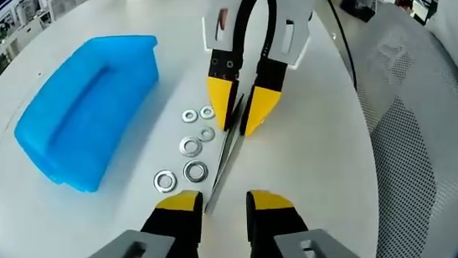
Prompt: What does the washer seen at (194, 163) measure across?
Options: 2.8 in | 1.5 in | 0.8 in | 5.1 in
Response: 0.8 in

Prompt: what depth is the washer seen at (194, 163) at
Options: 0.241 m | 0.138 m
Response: 0.138 m

